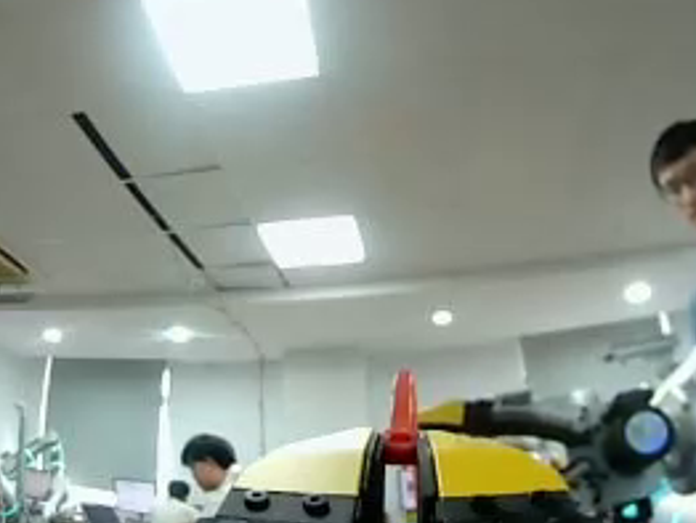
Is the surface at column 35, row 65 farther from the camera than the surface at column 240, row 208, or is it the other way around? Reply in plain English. The surface at column 240, row 208 is further.
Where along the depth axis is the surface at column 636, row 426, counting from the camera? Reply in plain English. It's roughly 0.34 metres from the lens.
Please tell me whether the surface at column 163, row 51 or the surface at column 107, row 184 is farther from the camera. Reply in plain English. The surface at column 107, row 184 is further.
